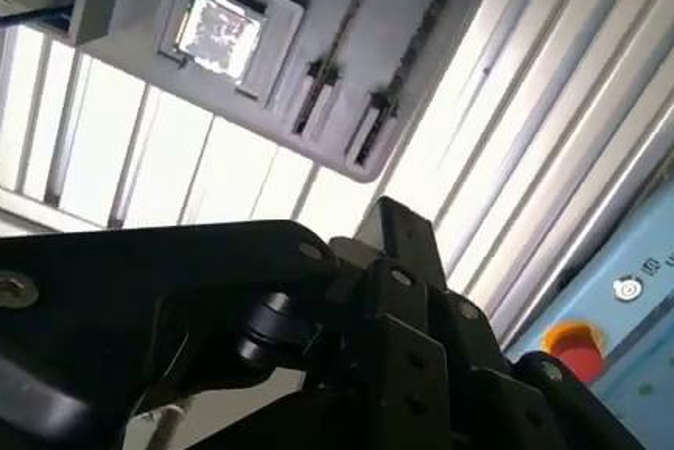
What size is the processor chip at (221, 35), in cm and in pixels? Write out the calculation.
Real size ≈ 3.6 cm
Endpoints: (185, 17), (252, 50)
Size in pixels = √((252 − 185)² + (50 − 17)²) = 75 px
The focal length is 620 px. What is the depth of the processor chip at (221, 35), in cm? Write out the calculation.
Distance from the camera = focal length × real size / size in pixels = 620 × 3.6 / 75 = 29.8 cm
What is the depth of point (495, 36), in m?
0.319
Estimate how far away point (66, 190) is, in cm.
36.7
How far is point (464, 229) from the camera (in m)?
0.373
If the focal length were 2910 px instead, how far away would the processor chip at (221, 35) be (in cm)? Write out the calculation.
Distance from the camera = focal length × real size / size in pixels = 2910 × 3.6 / 75 = 139.7 cm
